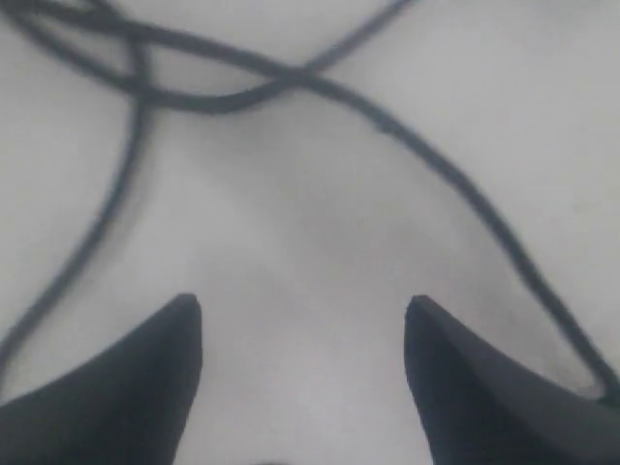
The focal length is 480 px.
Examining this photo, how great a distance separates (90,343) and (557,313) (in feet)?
0.610

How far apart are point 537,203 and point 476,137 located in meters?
0.038

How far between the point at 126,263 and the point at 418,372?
0.424 feet

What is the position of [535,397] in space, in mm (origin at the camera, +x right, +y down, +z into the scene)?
(34, 28, 72)

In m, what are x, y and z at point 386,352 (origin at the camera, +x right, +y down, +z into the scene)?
(0.032, 0.057, 0.194)

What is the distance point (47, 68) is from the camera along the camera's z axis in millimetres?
194

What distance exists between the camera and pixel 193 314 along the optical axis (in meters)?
0.109

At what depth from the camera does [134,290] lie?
0.628ft

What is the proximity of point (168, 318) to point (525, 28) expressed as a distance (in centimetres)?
18.7

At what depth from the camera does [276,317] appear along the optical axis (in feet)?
0.636

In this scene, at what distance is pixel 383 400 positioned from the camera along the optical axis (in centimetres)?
19.4

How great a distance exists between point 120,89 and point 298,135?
0.243 ft

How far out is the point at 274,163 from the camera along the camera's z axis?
0.195m

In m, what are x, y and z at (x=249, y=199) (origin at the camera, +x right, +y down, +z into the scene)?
(-0.024, -0.005, 0.194)

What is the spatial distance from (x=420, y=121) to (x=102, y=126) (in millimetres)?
130

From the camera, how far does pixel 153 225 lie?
0.634 ft

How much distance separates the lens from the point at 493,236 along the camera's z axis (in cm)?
19.9

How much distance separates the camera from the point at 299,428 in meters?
0.192
